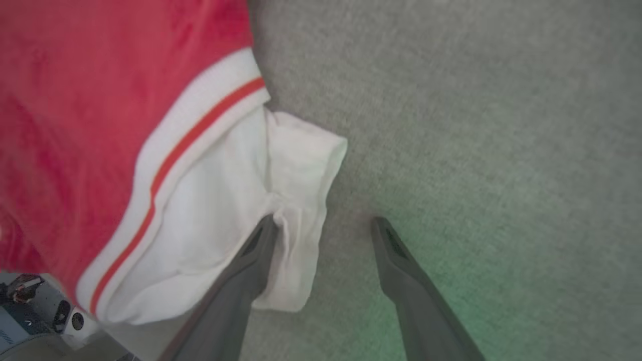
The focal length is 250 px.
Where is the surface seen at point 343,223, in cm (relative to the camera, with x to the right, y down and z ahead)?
(0.9, 1.8, 10.1)

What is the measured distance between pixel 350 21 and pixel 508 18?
2.30 inches

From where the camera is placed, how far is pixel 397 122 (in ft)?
0.320

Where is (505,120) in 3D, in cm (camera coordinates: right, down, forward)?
(6.8, -2.2, 9.1)

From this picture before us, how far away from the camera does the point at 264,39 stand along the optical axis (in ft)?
0.331

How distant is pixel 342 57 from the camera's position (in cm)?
9.6

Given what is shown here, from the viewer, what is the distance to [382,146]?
0.099m

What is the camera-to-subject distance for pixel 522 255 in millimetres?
95

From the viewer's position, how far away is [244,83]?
0.091m

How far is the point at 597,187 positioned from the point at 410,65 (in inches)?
3.27

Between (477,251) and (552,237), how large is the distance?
0.028 m

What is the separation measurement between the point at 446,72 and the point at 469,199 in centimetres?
4.9

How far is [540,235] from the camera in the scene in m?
0.094

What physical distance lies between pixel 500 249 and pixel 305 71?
104mm

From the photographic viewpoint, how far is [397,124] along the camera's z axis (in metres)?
0.098

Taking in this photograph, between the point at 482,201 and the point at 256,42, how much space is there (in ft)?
0.363

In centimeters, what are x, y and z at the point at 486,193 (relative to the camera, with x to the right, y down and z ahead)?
(6.4, 0.6, 9.6)

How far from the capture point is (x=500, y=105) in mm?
91
